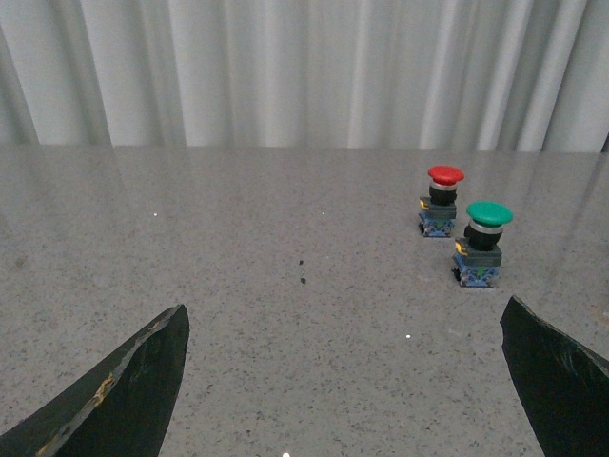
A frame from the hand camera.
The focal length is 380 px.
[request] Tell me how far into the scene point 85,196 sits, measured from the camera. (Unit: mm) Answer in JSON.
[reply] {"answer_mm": 538}
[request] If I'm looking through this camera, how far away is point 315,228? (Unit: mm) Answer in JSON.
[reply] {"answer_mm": 454}
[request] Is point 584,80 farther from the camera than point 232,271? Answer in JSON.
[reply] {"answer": true}
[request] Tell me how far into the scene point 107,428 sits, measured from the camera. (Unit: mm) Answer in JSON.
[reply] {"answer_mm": 65}
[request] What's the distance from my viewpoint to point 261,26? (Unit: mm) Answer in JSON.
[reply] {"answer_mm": 644}
